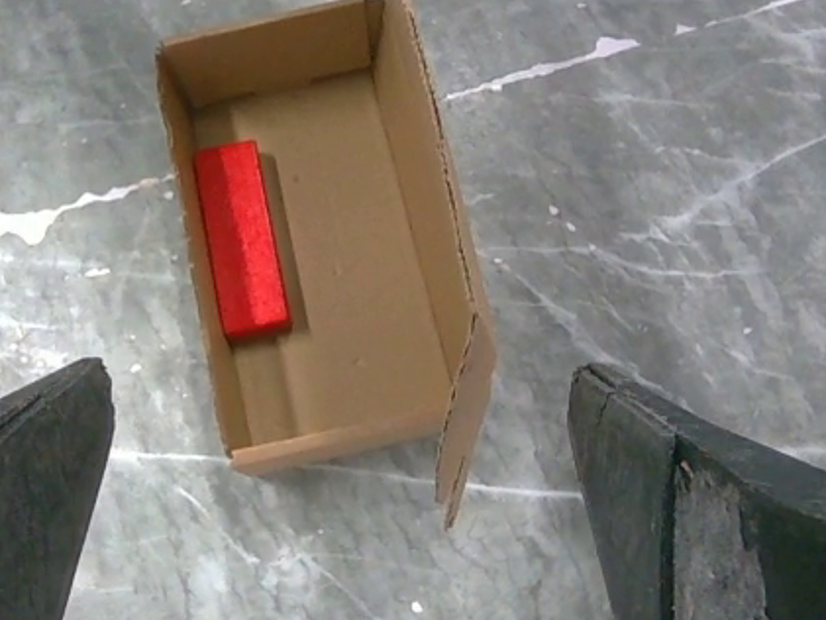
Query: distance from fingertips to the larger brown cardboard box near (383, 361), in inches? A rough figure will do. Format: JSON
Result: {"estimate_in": 7}
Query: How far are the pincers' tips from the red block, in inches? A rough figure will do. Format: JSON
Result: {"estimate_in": 7}
